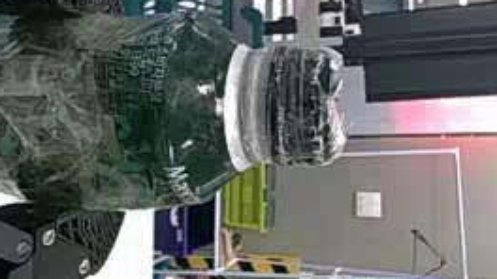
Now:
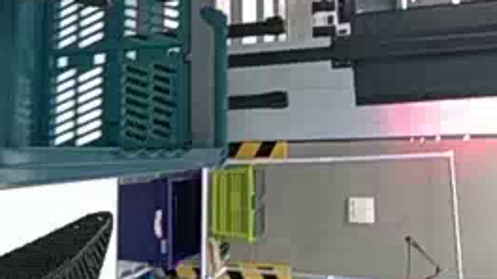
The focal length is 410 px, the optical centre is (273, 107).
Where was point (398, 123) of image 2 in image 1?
[405, 120]
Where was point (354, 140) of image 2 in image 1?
[363, 137]
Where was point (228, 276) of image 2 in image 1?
[239, 266]
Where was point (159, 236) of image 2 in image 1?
[175, 225]
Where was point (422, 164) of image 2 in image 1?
[429, 160]
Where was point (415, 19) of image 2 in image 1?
[425, 20]
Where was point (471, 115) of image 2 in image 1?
[478, 114]
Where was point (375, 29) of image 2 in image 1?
[386, 29]
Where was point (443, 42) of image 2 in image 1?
[451, 42]
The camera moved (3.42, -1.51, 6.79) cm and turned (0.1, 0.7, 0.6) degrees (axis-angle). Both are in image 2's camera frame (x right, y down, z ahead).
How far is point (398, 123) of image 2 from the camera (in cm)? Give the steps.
Same point in image 1: (405, 120)
Lens distortion: small
Without the rotation = (405, 120) rotated by (-0.1, -0.7, -0.6) degrees = (400, 119)
Parallax in y = 119 - 123 = -4 px, too small to triangulate
Depth ≈ 206.8 cm
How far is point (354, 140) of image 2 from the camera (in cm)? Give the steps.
Same point in image 1: (363, 137)
Lens distortion: small
Without the rotation = (363, 137) rotated by (-0.1, -0.7, -0.6) degrees = (358, 137)
Parallax in x = 358 - 354 = 4 px, too small to triangulate
Depth ≈ 210.8 cm
